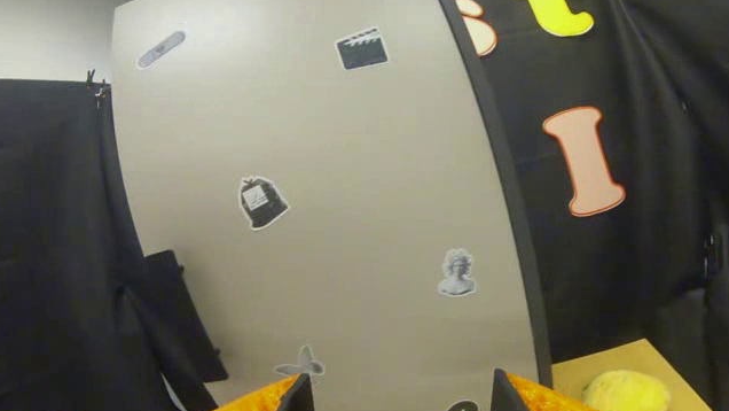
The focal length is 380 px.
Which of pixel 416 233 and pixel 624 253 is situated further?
pixel 624 253

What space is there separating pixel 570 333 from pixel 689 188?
0.551 m

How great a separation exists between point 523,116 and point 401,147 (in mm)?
662

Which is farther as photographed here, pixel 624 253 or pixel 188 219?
pixel 624 253

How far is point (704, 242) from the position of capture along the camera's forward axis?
642 mm

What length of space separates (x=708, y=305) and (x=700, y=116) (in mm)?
572

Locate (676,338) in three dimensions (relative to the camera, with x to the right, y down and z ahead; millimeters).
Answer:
(872, 415, 685)

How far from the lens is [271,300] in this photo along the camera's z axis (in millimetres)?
320

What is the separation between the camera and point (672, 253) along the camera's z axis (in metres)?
0.712

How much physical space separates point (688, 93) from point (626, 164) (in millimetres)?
292

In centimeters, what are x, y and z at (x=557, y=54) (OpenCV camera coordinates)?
(49.7, -46.6, 79.9)

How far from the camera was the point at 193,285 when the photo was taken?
32.3 centimetres

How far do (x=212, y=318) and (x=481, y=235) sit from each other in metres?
0.271

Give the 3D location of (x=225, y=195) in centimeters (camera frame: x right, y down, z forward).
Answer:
(-12.7, -1.1, 31.7)

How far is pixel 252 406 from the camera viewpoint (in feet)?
0.363

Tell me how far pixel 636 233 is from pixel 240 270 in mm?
940

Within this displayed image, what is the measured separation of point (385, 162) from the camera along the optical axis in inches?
12.17

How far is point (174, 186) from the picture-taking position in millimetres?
318

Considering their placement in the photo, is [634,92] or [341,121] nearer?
[341,121]

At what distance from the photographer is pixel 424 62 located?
30.2 centimetres

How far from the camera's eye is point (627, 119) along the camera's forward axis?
0.761 metres
